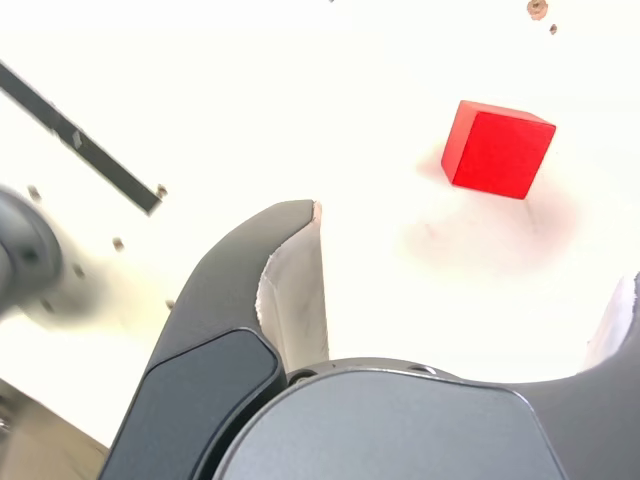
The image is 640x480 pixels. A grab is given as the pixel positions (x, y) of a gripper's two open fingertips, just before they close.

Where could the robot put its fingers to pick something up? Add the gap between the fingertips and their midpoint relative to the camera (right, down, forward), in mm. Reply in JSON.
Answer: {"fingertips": [[436, 92], [533, 190]], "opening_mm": 85, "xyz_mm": [99, -57, 226]}

